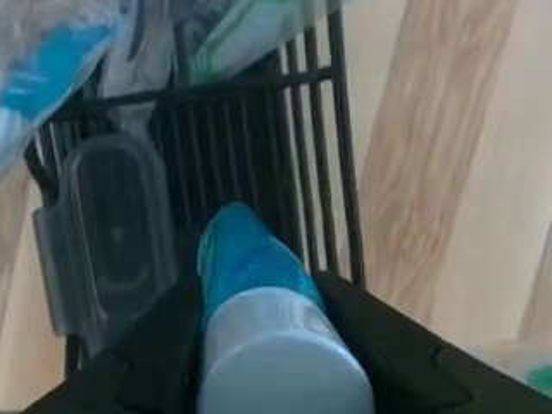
range offset pixel column 482, row 6 behind the white cap seen at column 280, row 376:
16.8cm
pixel column 230, row 356 depth estimate:
6.8cm
deeper object, pixel column 133, row 394 vs pixel column 518, row 226:
pixel column 518, row 226
